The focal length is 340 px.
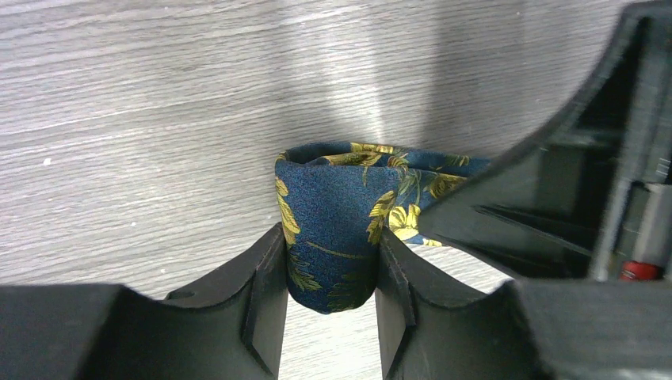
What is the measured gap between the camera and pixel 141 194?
0.551 ft

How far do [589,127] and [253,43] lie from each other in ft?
0.446

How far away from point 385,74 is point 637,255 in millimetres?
125

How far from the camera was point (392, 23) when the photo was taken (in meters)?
0.165

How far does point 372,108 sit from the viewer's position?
177mm

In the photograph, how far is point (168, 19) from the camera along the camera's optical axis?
14.6cm

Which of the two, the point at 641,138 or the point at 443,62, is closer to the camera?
the point at 641,138

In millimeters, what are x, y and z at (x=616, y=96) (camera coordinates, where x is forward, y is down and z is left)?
(99, -28, -82)

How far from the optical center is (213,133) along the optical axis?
0.165 meters

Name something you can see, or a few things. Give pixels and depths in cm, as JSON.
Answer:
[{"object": "coil", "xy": [333, 222], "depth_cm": 11.0}]

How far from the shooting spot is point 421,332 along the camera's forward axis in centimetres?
6.1

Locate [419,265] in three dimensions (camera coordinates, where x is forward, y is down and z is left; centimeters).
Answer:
(9.7, 2.1, -2.4)

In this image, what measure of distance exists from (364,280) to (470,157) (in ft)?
0.365

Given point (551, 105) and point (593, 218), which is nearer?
point (593, 218)

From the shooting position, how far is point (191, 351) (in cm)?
5.2

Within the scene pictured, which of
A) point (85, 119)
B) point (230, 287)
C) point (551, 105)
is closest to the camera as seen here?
point (230, 287)

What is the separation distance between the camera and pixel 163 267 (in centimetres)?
18.3

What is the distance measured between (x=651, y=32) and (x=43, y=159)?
0.742 feet
